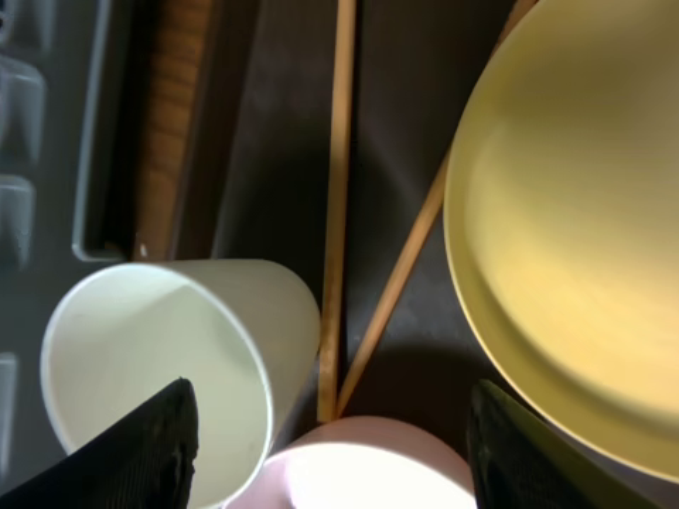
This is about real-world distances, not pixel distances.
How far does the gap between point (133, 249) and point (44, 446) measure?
99mm

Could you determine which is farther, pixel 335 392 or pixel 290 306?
pixel 335 392

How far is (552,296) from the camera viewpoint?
18.9 centimetres

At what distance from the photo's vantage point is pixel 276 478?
210 mm

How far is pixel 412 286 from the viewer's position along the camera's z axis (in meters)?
0.202

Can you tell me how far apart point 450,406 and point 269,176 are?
0.132m

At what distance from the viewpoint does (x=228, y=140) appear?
21.7 centimetres

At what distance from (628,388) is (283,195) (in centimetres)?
16.5

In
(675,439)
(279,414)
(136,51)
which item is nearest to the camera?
(279,414)

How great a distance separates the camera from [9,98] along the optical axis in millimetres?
156

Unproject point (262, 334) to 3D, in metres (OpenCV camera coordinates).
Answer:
(-0.024, 0.025, 0.141)

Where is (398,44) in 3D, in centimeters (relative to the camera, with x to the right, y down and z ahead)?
(2.5, -8.9, 19.4)

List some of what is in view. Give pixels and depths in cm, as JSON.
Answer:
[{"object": "yellow plate", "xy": [627, 225], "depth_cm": 18.0}, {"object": "white cup", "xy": [161, 369], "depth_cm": 18.5}]

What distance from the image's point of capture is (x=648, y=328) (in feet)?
0.595

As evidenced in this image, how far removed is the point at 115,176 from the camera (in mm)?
233

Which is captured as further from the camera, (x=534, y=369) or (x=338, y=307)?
(x=338, y=307)

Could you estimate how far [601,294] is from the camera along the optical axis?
7.26 inches

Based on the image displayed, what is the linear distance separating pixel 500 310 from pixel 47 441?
0.209m
